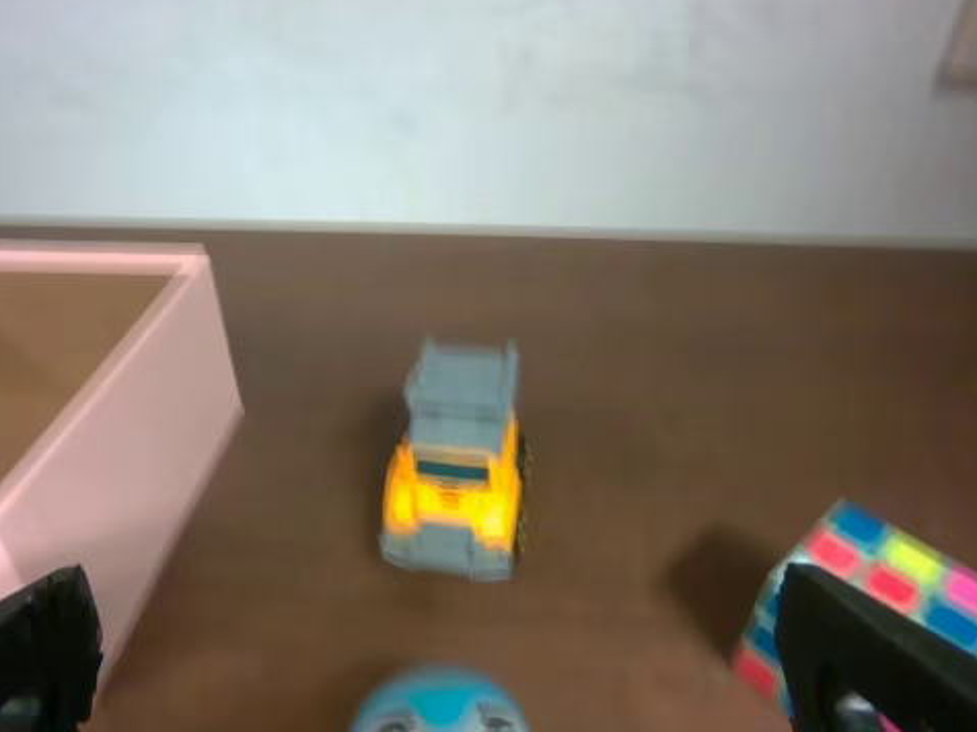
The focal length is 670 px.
Which direction in the camera image, left or right, would you advise sending the gripper so it ends up nearer the colour cube at <934, 591>? Answer: right
Picture this frame reflected across its horizontal center line. On which side of the blue round face toy, right or left, does the colour cube at <934, 591> land? Answer: right
In OpenGL-style texture coordinates with v = 0 at the bottom of the image, which has the smaller v, the yellow toy truck or the blue round face toy? Answer: the blue round face toy
